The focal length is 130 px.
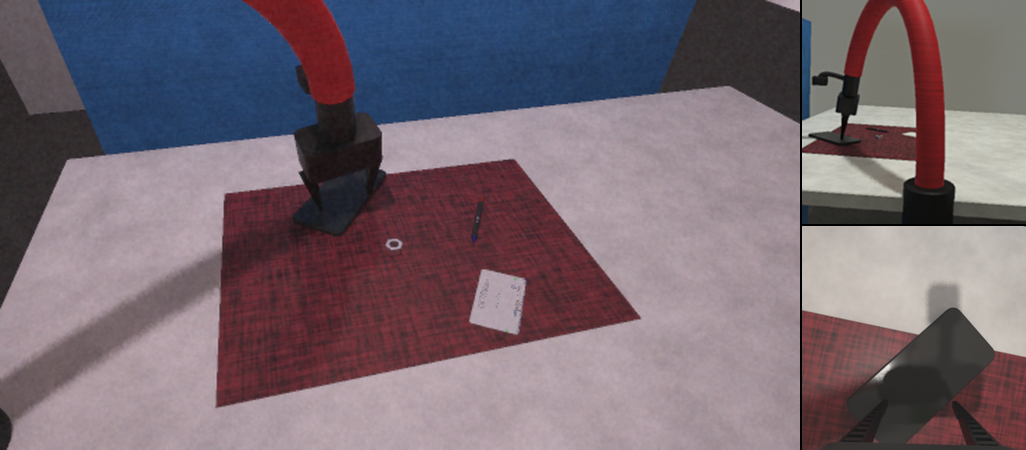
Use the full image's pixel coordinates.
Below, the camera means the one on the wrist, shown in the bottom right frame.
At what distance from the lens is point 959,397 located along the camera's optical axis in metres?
0.153

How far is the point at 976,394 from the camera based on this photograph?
15.3 cm

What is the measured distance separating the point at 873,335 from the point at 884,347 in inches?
0.72

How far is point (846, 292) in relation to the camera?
0.152 m

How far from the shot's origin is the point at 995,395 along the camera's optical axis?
0.154 m

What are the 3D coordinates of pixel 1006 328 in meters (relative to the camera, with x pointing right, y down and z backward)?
(0.111, -0.011, -0.157)

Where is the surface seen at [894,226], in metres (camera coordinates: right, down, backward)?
(-0.022, -0.128, -0.155)

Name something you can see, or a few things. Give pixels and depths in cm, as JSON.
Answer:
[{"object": "phone", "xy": [923, 377], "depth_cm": 14.4}]

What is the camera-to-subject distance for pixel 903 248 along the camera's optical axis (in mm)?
155

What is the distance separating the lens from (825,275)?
0.152 m

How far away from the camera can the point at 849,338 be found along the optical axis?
0.493ft

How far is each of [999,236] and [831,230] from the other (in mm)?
195

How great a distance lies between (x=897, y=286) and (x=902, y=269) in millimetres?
20

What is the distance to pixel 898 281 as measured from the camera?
0.506 feet

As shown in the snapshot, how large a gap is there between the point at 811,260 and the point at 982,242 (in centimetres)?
19.7
